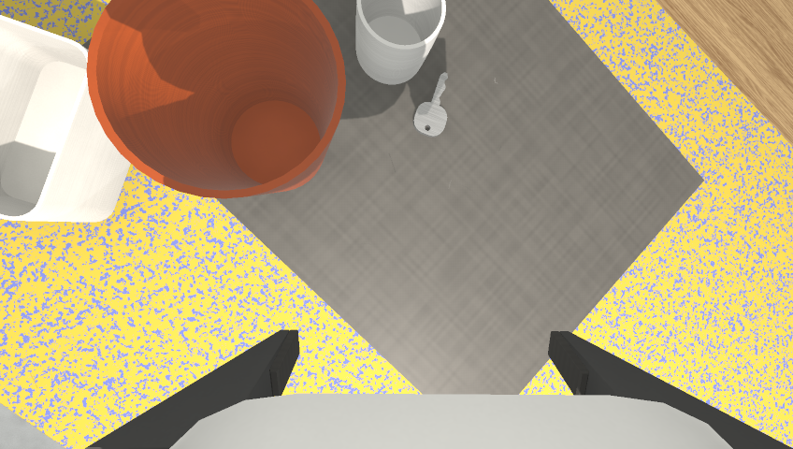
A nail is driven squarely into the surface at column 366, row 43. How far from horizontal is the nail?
1 deg.
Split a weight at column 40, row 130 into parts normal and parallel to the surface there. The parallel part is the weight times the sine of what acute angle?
0 deg.
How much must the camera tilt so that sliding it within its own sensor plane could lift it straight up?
82 deg.
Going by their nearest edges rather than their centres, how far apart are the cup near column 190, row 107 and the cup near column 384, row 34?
1.5 in.
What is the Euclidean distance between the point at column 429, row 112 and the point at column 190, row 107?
5.8 in.
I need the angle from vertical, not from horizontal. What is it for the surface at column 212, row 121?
7 deg.
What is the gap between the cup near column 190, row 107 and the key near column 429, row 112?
2.4 in.
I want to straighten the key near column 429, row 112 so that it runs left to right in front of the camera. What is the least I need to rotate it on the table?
71 deg.
